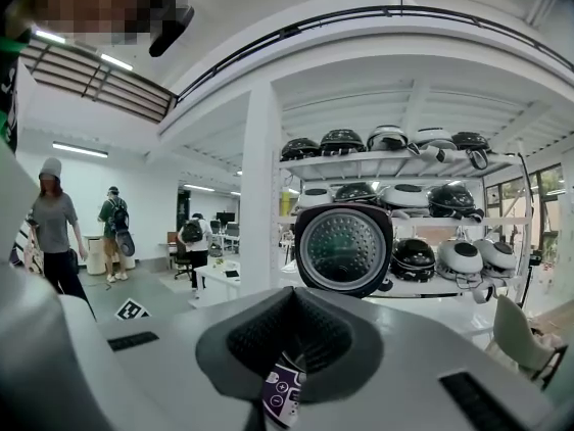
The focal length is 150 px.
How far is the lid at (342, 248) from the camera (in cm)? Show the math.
Real size ≈ 27.1 cm
Opposite edges: (294, 244), (392, 253)
Size in the image = sqrt((392 - 294)^2 + (253 - 244)^2) = 98 px
Depth = focal length * real size / size in the image = 150 * 27.1 / 98 = 41.5 cm
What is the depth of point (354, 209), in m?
0.39
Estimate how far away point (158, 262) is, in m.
3.23
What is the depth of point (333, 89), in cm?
147.7
